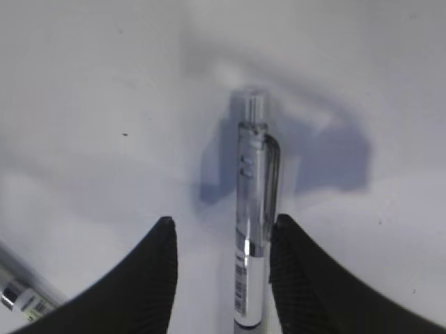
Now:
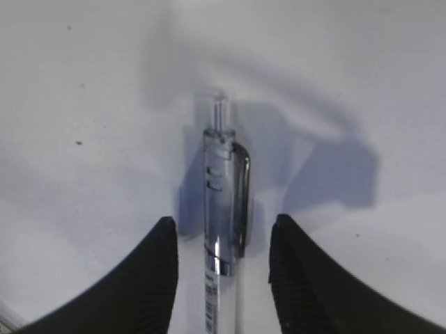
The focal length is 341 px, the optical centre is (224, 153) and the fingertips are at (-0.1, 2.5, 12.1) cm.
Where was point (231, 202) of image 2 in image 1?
[262, 188]
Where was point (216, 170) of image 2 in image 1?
[249, 158]
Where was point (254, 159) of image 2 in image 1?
[283, 149]
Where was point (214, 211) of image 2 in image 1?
[246, 196]
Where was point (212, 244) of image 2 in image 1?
[243, 227]
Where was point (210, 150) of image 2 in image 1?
[244, 141]
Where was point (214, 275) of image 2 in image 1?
[244, 256]
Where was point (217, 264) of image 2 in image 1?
[247, 245]
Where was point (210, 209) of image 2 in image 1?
[243, 195]
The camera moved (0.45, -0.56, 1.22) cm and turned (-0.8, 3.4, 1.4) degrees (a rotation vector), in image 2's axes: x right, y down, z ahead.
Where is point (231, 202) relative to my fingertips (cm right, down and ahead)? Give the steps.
Same point in image 1: (262, 188)
Lens distortion: small
With the camera's turn undone = (262, 188) rotated by (0.8, -3.4, -1.4) degrees = (242, 182)
Disparity in y = 182 - 202 = -20 px
Pixels from centre = 182 - 153 = 29 px
Depth = (focal length · move down - pixels from centre · move ahead) / disparity = (341 · (-0.56) - 29 · 1.22) / (-20) = (-190.96 - 35.38) / (-20) = -226.34 / (-20) = 11.3 cm
Right of the camera = (x - centre x) · depth / focal length = (231 - 224) · 11.3 / 341 = 0.2 cm
Down from the camera = (y - centre y) · depth / focal length = (202 - 153) · 11.3 / 341 = 1.6 cm
Offset = (right, down, depth) - fingertips = (0.2, 1.6, 11.3) - (-0.1, 2.5, 12.1) = (0.3, -0.9, -0.8) cm
Would closing now pinch that exact spot? maybe
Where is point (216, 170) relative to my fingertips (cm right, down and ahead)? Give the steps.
Same point in image 1: (249, 158)
Lens distortion: small
With the camera's turn undone = (249, 158) rotated by (0.8, -3.4, -1.4) degrees = (229, 153)
Disparity in y = 153 - 170 = -17 px
Pixels from centre = 153 - 153 = 0 px
Depth = (focal length · move down - pixels from centre · move ahead) / disparity = (341 · (-0.56) - 0 · 1.22) / (-17) = (-190.96 - 0) / (-17) = -190.96 / (-17) = 11.2 cm
Right of the camera = (x - centre x) · depth / focal length = (216 - 224) · 11.2 / 341 = -0.3 cm
Down from the camera = (y - centre y) · depth / focal length = (170 - 153) · 11.2 / 341 = 0.6 cm
Offset = (right, down, depth) - fingertips = (-0.3, 0.6, 11.2) - (-0.1, 2.5, 12.1) = (-0.2, -1.9, -0.9) cm
Would closing now pinch that exact spot? no
